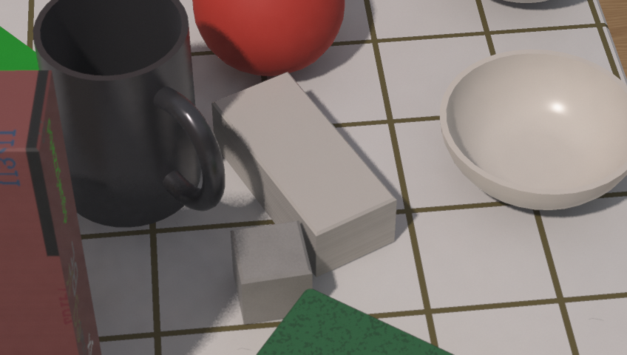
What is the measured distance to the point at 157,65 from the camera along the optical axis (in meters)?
0.629

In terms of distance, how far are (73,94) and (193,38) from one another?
15.6cm

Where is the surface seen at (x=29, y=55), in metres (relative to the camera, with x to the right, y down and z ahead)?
(-0.146, -0.062, 0.769)

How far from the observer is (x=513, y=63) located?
2.381 feet

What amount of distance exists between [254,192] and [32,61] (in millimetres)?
149

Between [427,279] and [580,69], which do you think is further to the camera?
[580,69]

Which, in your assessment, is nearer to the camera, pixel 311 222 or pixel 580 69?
pixel 311 222

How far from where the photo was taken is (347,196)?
66.2 cm

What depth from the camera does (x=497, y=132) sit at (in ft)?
2.382

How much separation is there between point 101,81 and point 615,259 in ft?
0.798

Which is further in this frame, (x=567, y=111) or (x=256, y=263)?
(x=567, y=111)

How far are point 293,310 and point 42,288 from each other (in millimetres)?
126

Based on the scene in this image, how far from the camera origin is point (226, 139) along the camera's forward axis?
705 millimetres

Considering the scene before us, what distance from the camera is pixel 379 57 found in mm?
769

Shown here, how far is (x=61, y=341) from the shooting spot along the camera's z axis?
0.546 m

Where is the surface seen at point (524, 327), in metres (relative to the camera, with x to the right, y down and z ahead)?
(0.092, 0.065, 0.651)

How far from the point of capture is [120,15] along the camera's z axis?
0.680 meters
